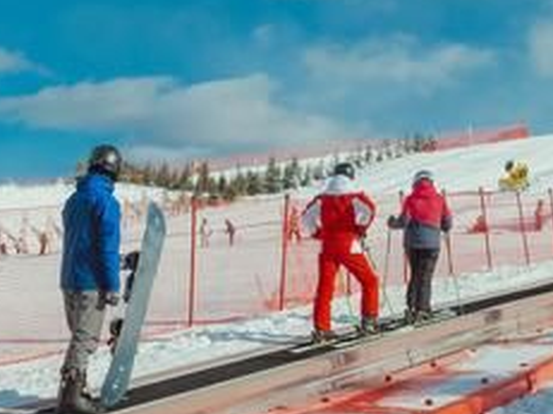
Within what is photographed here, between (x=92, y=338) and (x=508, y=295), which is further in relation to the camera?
(x=508, y=295)

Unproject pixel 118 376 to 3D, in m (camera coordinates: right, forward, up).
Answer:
(-1.20, 8.35, -1.29)

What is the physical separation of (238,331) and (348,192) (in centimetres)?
298

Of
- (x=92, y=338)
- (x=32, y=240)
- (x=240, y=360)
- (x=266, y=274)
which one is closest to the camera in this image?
(x=92, y=338)

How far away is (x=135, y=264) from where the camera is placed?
336 inches

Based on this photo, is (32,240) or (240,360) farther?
(32,240)

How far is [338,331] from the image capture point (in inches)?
522

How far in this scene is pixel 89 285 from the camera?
8.10 m

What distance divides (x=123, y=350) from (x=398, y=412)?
223 cm

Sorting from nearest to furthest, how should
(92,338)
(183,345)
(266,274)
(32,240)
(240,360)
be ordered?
(92,338), (240,360), (183,345), (266,274), (32,240)

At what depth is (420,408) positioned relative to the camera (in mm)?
8993

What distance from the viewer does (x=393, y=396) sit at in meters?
9.85

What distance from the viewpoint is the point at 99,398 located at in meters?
8.60

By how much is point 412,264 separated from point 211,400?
5.48 meters

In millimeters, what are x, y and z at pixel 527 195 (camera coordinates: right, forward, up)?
(14208, 63369, 657)

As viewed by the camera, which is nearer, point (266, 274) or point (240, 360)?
point (240, 360)

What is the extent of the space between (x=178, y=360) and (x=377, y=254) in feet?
69.4

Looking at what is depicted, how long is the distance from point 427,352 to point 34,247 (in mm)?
38109

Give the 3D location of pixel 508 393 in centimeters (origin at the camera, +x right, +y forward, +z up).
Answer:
(204, 979, -164)

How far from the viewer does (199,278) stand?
27090 mm

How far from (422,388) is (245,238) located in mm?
34759

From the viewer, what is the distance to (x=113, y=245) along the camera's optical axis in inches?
318

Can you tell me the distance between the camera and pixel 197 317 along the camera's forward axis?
1795cm
